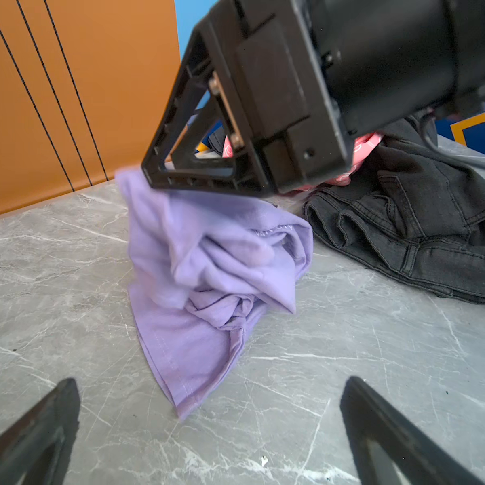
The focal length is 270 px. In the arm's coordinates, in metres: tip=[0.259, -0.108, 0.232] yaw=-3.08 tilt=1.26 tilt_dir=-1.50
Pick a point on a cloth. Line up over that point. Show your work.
Cloth: pixel (420, 219)
Spot straight below the gripper: (221, 481)
Error right in the picture: about 0.282 m
Error up in the picture: about 0.249 m
Picture right, in the arm's axes = (cos(yaw), sin(yaw)) = (cos(-3.08), sin(-3.08)) = (-0.998, -0.062)
Picture up, in the arm's axes = (-sin(yaw), cos(yaw)) = (0.062, -0.998)
Move = error right * picture right + error up * picture up = 0.282 * (-0.998, -0.062) + 0.249 * (0.062, -0.998) = (-0.266, -0.266) m
New position = tip + move = (0.259, -0.108) + (-0.266, -0.266) = (-0.007, -0.374) m
Length of the move = sqrt((-0.266)^2 + (-0.266)^2) = 0.376 m
Already lined up (within 0.02 m)? 0.376 >= 0.02, so no
